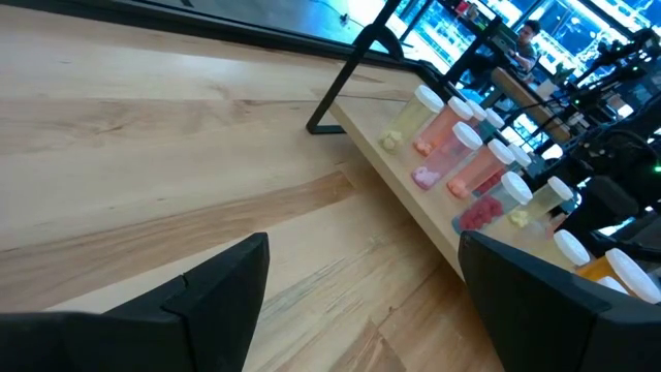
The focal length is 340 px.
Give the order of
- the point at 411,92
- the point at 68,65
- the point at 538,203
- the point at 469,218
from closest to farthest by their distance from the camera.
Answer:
the point at 68,65
the point at 469,218
the point at 538,203
the point at 411,92

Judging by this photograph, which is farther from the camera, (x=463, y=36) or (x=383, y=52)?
(x=463, y=36)

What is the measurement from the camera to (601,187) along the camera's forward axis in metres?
0.395

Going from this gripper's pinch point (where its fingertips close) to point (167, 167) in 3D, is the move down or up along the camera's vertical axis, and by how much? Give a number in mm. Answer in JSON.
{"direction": "up", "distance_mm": 33}

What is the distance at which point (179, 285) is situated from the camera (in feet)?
0.228

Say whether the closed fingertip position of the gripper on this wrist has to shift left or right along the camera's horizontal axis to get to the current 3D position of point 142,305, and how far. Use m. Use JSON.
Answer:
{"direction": "left", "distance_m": 0.046}

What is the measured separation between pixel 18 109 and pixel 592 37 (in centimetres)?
387.0

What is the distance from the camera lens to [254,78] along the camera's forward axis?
1.137 feet

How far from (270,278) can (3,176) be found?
145 millimetres

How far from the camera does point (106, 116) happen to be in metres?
0.219

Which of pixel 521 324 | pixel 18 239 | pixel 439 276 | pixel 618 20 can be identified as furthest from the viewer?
pixel 618 20

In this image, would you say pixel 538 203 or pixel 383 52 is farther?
pixel 383 52

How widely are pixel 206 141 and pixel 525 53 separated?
375.3 cm

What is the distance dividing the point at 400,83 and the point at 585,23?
3.360 m

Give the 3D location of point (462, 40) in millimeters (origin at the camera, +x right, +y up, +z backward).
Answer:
(1269, 1464, -3284)

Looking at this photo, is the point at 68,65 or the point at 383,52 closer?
the point at 68,65

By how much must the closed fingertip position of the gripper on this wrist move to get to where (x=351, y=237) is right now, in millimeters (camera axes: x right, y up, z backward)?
(5, -20, -164)

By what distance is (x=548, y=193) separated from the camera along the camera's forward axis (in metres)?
0.338

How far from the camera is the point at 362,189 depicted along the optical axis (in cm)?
32.5

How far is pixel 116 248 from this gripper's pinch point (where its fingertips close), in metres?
0.138

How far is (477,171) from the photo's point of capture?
0.310 m

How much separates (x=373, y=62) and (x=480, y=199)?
1.299 ft

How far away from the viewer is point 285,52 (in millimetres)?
427

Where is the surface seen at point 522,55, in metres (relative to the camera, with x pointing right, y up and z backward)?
(1.825, 1.296, -3.213)

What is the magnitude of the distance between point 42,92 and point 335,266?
21.8 cm

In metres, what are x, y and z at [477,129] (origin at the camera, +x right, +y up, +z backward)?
(0.154, 0.064, -0.357)

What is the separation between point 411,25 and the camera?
3.517m
